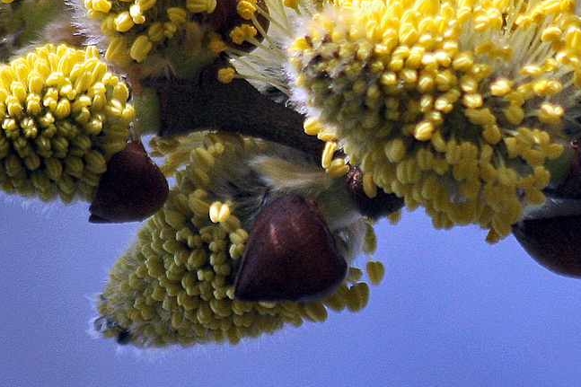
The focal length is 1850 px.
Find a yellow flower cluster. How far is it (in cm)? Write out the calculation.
Location: (445, 82)
Edges: (294, 44), (562, 108)
Size in pixels = sqrt((562 - 294)**2 + (108 - 44)**2) = 276 px
Real size ~ 1.8 cm
Distance from the camera = focal length * real size / size in pixels = 1850 * 1.8 / 276 = 12.1 cm
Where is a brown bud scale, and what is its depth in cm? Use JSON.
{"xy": [578, 242], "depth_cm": 13.2}
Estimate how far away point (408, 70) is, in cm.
12.0
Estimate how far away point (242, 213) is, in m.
0.133
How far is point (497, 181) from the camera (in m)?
0.123
